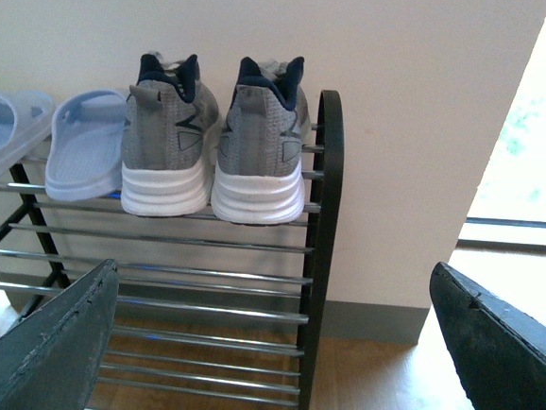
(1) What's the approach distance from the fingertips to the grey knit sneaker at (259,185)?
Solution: About 18.4 cm.
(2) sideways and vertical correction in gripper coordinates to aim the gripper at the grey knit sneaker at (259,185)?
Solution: Right: 0.4 cm / down: 7.8 cm.
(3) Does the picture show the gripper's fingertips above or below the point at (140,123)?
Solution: Below.
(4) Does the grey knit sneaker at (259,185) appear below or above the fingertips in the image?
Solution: Above.
